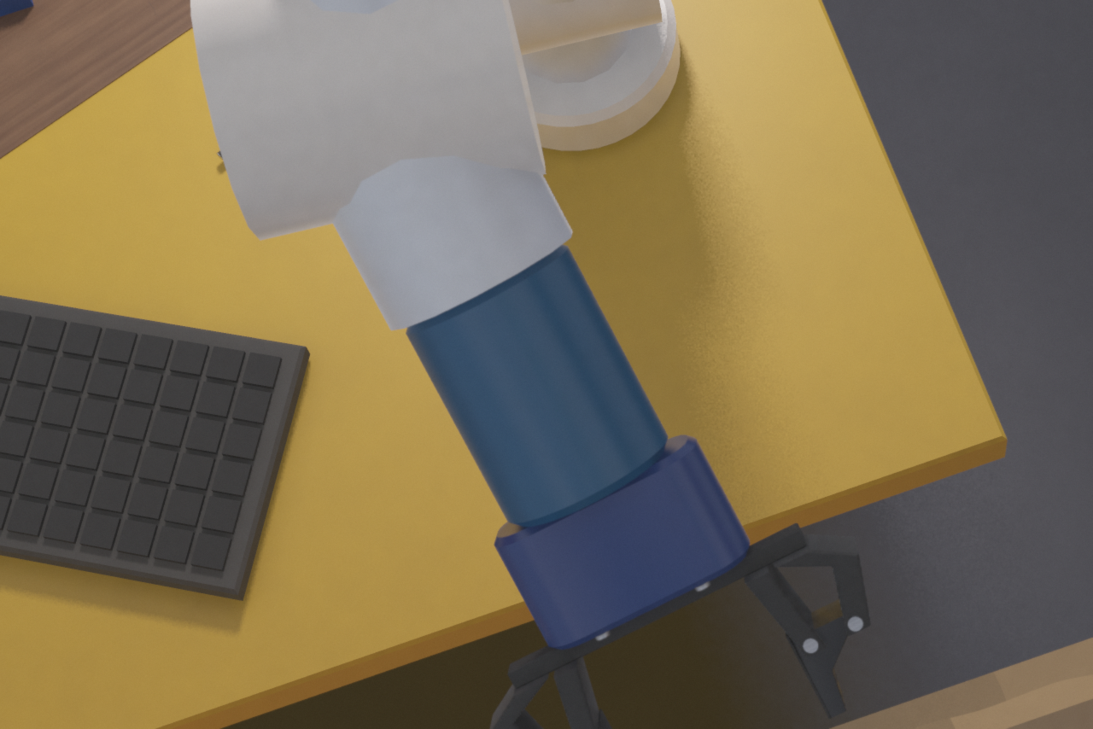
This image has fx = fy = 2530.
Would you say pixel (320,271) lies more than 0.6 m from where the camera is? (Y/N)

Y

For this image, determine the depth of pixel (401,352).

approximately 1.26 m

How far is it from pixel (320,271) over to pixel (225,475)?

approximately 0.12 m

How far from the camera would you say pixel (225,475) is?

approximately 1.23 m

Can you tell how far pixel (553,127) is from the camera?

approximately 1.26 m

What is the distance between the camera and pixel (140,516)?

approximately 1.23 m

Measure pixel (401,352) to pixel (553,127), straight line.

approximately 0.14 m

